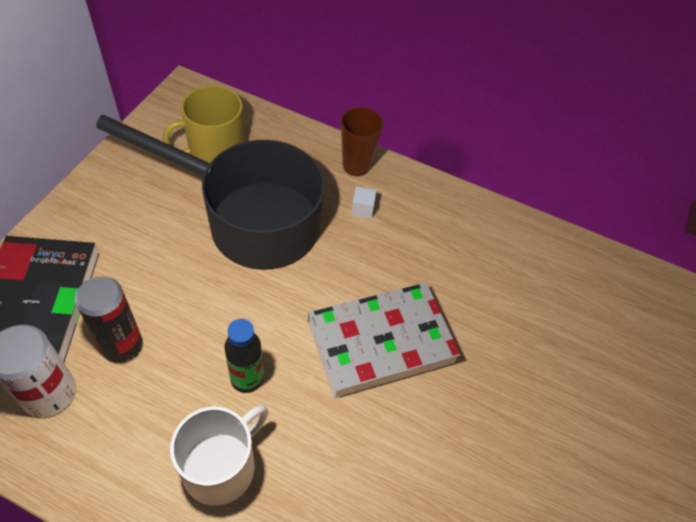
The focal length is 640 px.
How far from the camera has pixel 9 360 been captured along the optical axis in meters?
0.70

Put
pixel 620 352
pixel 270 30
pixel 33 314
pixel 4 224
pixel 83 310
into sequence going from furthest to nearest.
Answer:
pixel 270 30, pixel 4 224, pixel 620 352, pixel 33 314, pixel 83 310

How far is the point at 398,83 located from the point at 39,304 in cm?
188.0

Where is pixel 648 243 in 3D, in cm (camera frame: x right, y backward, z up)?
(99.2, -212.1, 5.9)

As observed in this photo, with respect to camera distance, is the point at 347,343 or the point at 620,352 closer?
the point at 347,343

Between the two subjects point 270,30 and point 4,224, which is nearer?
point 4,224

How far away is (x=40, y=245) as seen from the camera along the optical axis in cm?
89.4

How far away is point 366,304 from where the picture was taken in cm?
88.0

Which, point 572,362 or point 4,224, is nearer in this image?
point 572,362

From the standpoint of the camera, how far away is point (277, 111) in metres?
1.11

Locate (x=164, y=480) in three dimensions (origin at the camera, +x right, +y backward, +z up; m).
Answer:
(-0.215, -0.756, -0.258)

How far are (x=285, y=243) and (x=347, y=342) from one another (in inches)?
6.37

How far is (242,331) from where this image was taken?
72.7 centimetres

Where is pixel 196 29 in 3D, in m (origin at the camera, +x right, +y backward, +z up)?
(-0.605, -2.560, 0.923)

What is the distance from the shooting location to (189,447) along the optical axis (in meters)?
0.76

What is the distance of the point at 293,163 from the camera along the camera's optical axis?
0.97 m

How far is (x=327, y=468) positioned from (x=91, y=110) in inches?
35.82

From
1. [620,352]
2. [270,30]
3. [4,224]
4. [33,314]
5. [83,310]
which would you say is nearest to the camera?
[83,310]

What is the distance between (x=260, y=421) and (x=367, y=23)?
224.1cm

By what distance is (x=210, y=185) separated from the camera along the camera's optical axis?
92.8cm

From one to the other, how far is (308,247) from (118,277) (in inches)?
10.66

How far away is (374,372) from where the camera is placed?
0.82m

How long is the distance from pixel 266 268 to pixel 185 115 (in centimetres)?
25.7
